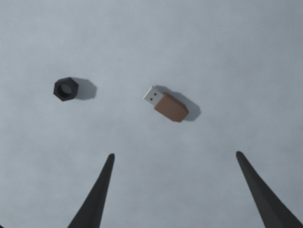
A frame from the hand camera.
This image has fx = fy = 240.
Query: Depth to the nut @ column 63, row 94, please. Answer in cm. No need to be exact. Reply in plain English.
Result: The camera is separated from the nut @ column 63, row 94 by 19 cm.
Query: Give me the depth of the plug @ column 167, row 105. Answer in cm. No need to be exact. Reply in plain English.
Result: The range from the camera to the plug @ column 167, row 105 is 19 cm.
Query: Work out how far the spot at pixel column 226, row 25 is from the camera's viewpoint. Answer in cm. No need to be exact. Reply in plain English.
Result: The camera is separated from the spot at pixel column 226, row 25 by 17 cm.
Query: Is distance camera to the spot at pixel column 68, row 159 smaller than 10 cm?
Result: No.
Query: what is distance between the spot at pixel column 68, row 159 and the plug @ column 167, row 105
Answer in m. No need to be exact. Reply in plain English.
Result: The real-world distance between the spot at pixel column 68, row 159 and the plug @ column 167, row 105 is approximately 0.11 m.
